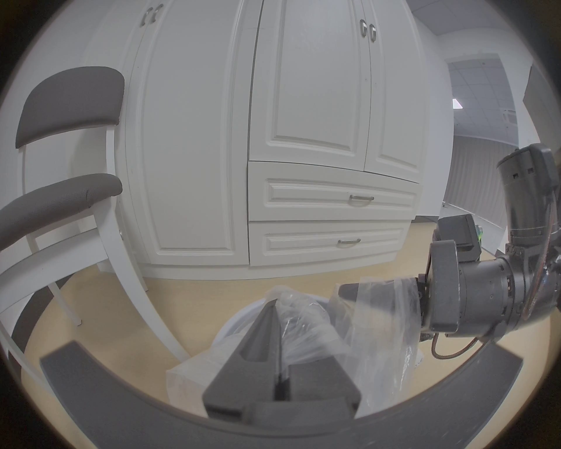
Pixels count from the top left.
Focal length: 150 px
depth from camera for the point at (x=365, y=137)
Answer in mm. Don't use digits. four hundred thirty-six millimetres
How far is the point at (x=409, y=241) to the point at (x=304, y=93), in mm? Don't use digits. one thousand two hundred fifty-five millimetres
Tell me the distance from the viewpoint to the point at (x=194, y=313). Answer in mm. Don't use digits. four hundred thirteen millimetres
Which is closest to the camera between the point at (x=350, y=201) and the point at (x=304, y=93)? the point at (x=304, y=93)
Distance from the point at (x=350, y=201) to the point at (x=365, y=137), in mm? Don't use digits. two hundred thirty-five millimetres
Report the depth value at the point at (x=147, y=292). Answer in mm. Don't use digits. four hundred forty-three millimetres
